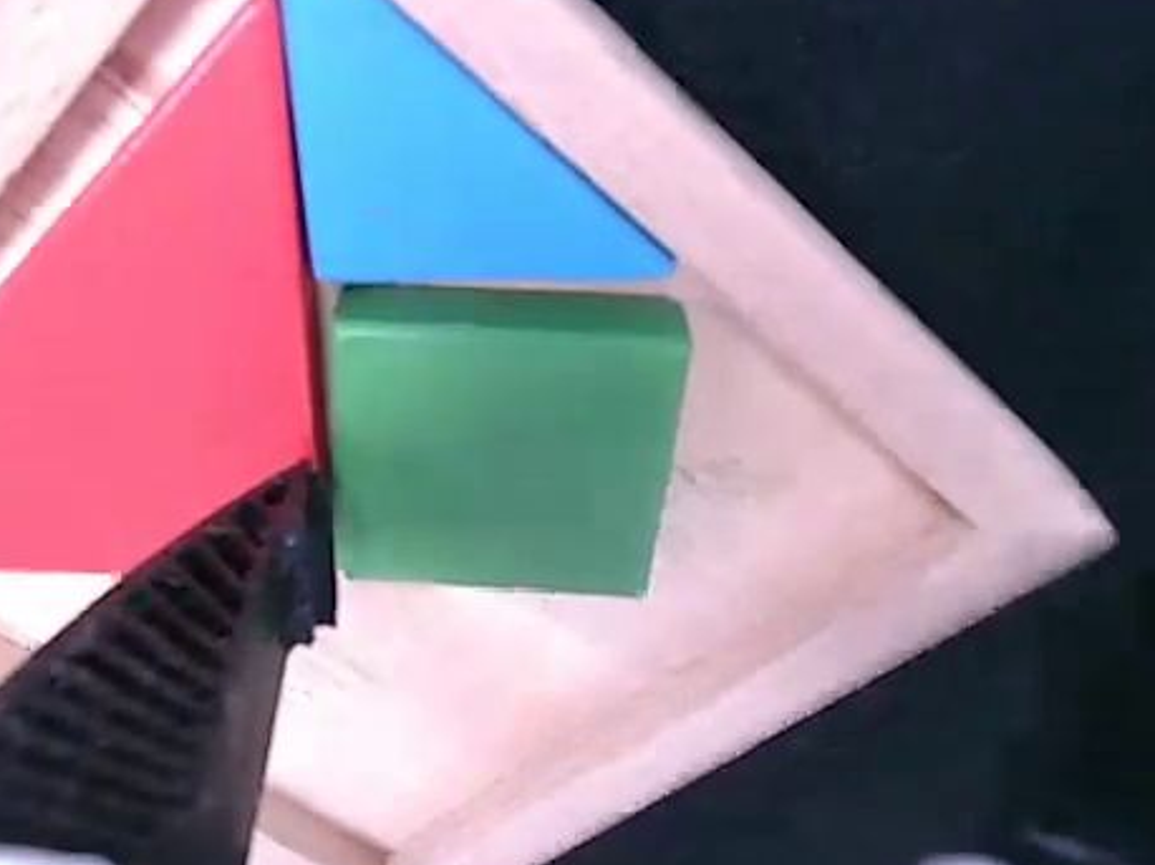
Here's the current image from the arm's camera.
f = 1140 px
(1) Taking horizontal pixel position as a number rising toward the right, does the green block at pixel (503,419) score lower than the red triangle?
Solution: no
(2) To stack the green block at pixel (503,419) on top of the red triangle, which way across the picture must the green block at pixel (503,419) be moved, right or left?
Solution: left
